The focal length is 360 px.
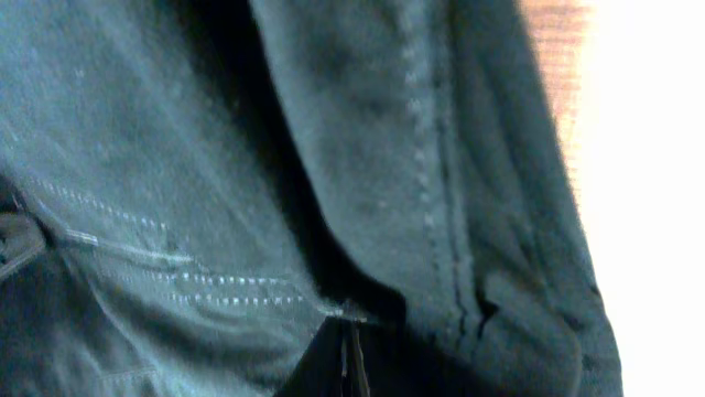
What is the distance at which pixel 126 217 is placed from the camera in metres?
0.125

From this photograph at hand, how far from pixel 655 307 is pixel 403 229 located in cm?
5.2

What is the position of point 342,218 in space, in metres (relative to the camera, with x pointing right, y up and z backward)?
(-0.002, -0.006, -0.093)

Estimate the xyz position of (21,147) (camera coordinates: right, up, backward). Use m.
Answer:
(-0.120, 0.018, -0.129)

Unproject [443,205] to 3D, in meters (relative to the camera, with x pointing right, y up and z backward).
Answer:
(0.021, -0.002, -0.079)

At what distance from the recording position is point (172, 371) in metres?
0.137

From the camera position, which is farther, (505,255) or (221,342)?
(221,342)

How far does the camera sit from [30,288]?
15.2cm

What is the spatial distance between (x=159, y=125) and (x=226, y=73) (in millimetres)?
31

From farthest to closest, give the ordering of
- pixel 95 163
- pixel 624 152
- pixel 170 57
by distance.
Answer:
pixel 95 163 > pixel 170 57 > pixel 624 152

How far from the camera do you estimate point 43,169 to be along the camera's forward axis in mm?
130

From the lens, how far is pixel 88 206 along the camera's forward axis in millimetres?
130

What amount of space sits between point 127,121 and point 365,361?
0.102 m

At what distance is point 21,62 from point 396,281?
0.138m

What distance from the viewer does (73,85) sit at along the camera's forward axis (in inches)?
4.49

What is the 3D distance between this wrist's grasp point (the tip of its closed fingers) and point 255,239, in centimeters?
3.8

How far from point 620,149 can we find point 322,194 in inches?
2.53

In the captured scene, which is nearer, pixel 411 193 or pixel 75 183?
pixel 411 193

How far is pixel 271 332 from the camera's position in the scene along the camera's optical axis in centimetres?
12.0

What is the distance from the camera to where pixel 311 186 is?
0.097 metres

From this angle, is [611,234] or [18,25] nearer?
[611,234]

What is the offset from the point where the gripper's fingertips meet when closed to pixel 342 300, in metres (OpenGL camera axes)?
(-0.002, 0.006, -0.005)

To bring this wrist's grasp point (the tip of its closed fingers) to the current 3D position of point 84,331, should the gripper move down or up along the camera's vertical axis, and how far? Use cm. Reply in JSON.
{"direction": "down", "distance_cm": 2.3}

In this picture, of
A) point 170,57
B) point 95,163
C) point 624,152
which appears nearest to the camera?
point 624,152

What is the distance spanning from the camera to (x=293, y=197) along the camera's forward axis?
100 millimetres

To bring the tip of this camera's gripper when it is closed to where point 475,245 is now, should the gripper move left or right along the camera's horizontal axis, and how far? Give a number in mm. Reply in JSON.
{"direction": "right", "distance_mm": 28}

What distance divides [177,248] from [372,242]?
0.235 feet
